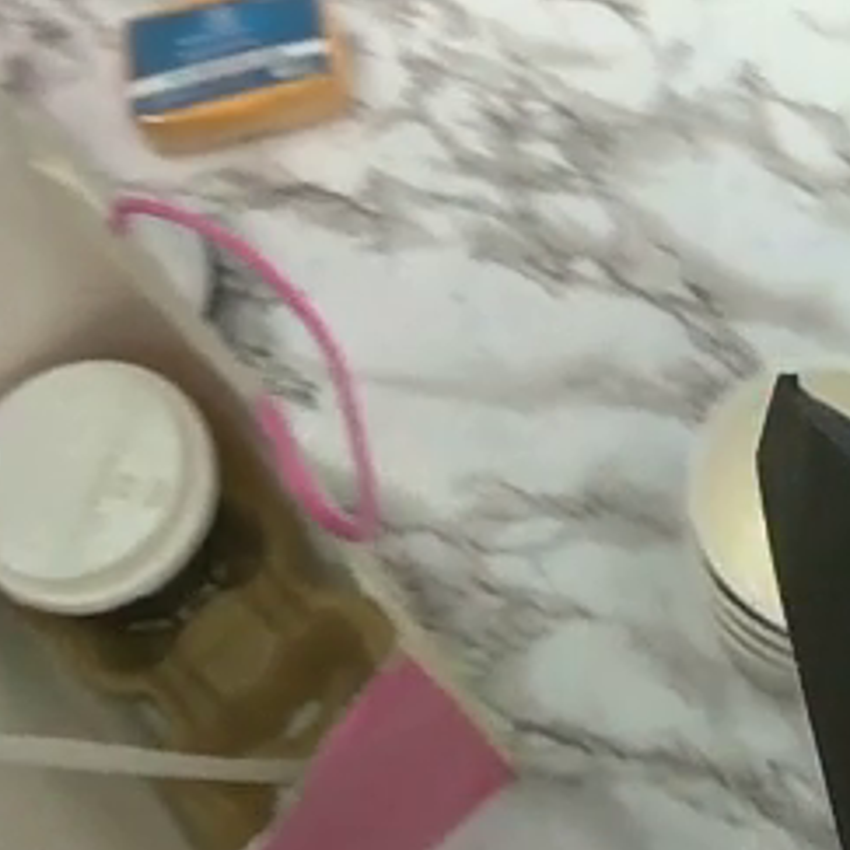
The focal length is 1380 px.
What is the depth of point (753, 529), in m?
0.41
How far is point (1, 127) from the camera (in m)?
0.41
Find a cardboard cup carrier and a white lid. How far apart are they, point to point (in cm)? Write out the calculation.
Cardboard cup carrier: at (187, 774), depth ≈ 51.1 cm
White lid: at (103, 494), depth ≈ 46.9 cm
Difference in the image plane ≈ 11.4 cm
Depth difference = 51.1 - 46.9 = 4.2 cm
Total distance = √(difference in the image plane² + depth difference²) = √(11.4² + 4.2²) = 12.1 cm
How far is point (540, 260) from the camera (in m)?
0.64
